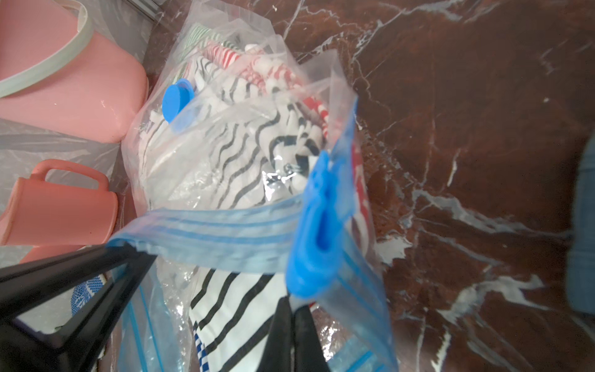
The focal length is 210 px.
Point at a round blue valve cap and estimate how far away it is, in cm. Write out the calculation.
Location: (178, 95)
Edges: (162, 112), (189, 82)
Span in pixels = √((189 − 162)² + (112 − 82)²) = 40 px
Physical span ≈ 4.3 cm
Distance from the camera = focal length × physical span / span in pixels = 210 × 4.3 / 40 = 22.6 cm
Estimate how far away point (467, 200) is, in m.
0.110
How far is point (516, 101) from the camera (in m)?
0.107
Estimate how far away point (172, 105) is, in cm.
22.4
